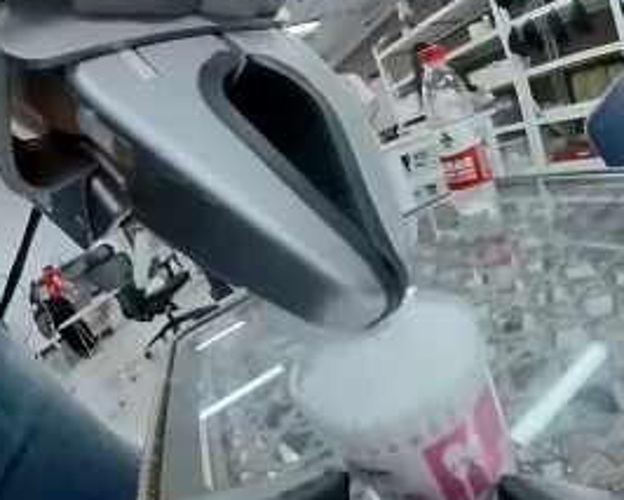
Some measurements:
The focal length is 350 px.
depth of pixel 346,409:
7.9 cm.
farther from lens, the white lid at 378,360 or pixel 449,165:
Pixel 449,165.
pixel 423,38 distance from lens:
358.4 cm.
